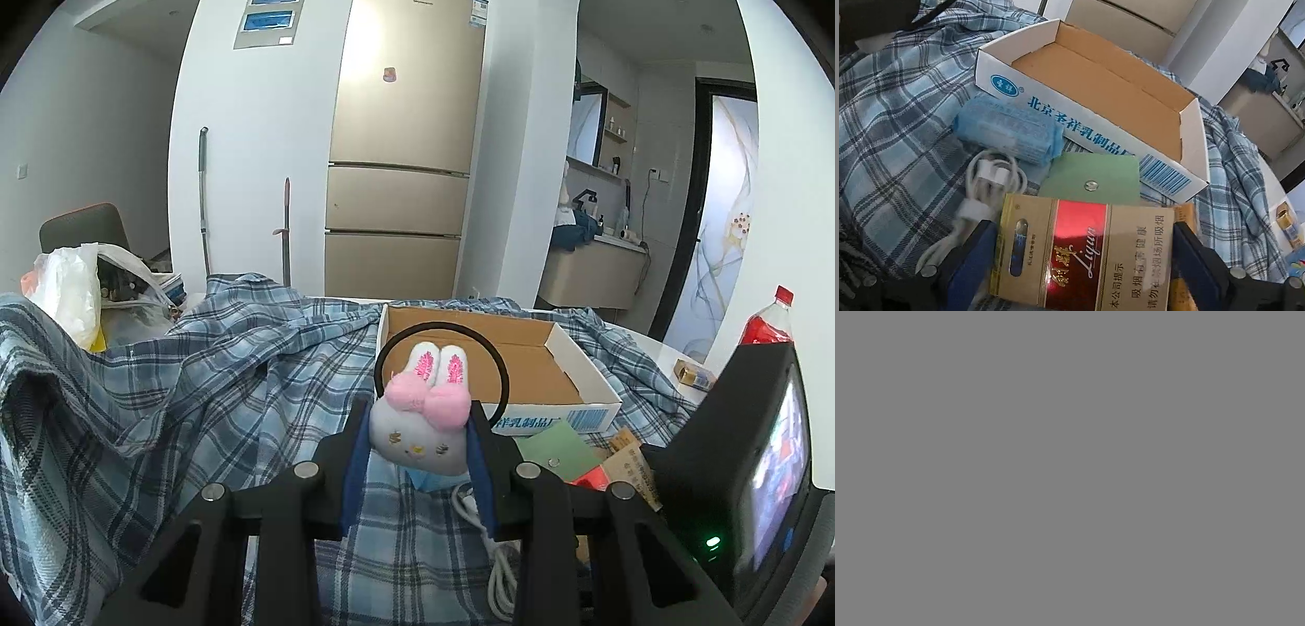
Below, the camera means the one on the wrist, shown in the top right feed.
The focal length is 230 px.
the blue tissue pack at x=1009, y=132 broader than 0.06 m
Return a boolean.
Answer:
false
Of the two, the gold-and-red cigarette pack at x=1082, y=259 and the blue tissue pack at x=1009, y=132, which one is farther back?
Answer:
the blue tissue pack
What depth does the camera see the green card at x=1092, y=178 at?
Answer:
about 0.168 m
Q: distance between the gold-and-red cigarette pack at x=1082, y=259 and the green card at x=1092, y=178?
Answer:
about 0.074 m
